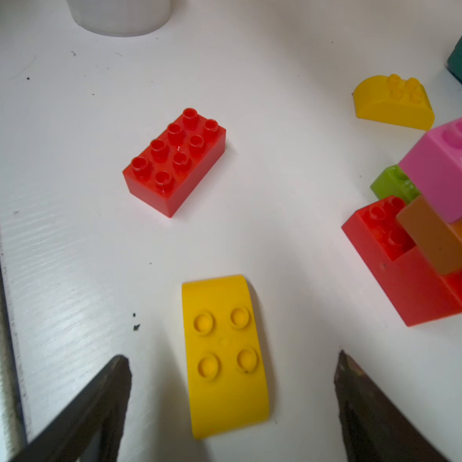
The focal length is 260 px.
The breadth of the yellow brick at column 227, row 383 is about three centimetres.
